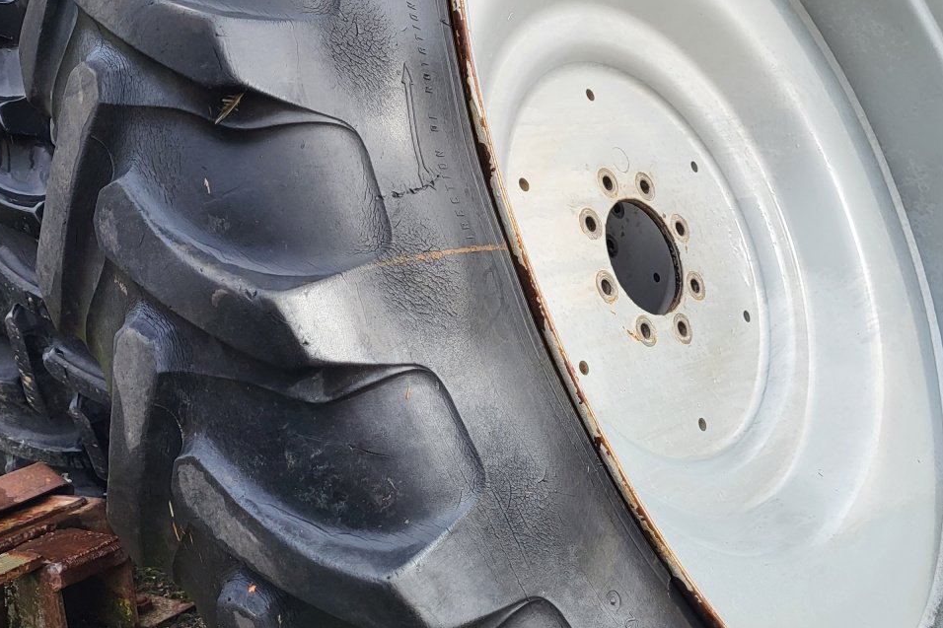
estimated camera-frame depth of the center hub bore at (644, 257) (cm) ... 170.1
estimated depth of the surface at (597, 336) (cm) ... 158.6
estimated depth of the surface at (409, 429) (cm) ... 109.2
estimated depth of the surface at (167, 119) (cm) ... 113.9
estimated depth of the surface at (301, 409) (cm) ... 109.7
